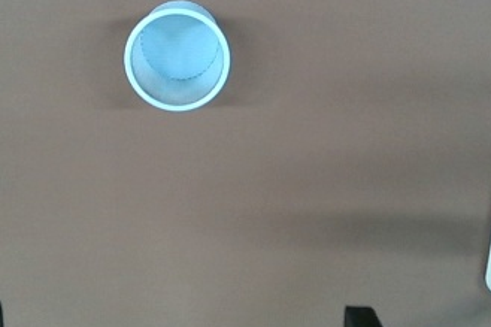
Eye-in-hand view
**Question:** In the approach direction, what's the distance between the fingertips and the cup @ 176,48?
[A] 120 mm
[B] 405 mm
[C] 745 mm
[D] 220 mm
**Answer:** B

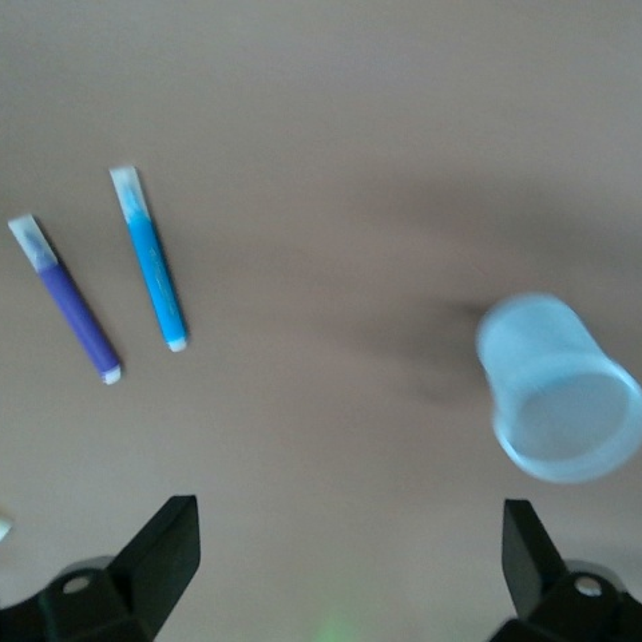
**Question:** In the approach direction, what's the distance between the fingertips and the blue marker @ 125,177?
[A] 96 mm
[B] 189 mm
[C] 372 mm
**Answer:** B

